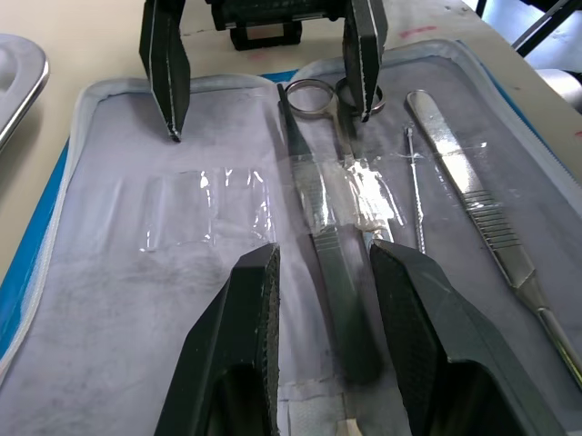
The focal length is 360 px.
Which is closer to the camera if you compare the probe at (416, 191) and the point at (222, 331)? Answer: point at (222, 331)
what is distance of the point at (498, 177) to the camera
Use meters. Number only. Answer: 0.119
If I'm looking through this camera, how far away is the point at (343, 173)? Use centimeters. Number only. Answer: 12.6
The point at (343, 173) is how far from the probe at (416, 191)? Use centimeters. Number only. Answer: 2.5
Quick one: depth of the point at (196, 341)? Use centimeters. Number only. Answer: 6.4
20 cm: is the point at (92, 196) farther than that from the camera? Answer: Nope
